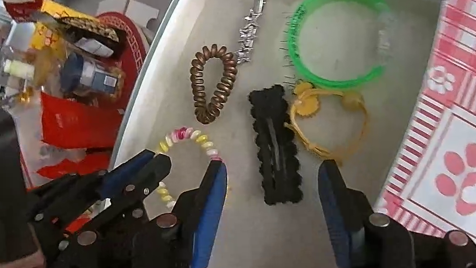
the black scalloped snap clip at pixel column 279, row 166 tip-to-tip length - 8 cm
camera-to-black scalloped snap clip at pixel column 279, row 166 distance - 18 cm
